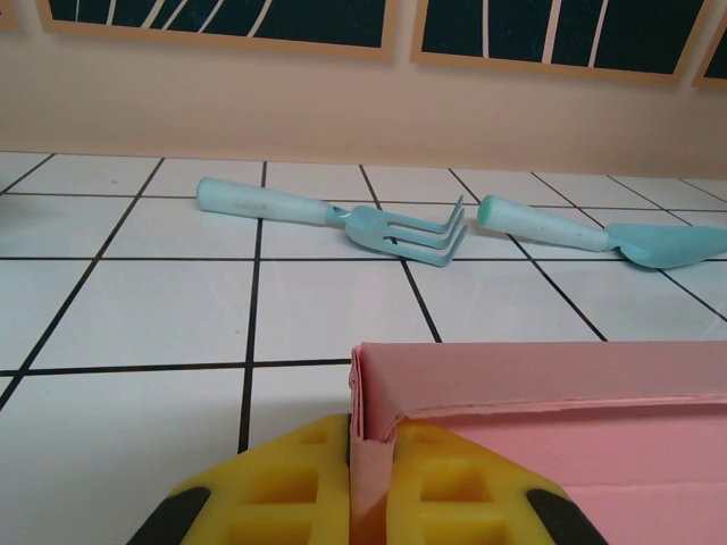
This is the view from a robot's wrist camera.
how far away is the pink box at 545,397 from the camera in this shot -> 0.074 metres.
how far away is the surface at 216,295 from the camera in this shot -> 0.262 metres.
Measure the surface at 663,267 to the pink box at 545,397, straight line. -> 0.326 metres.
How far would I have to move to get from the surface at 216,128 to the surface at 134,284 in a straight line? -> 0.267 metres.
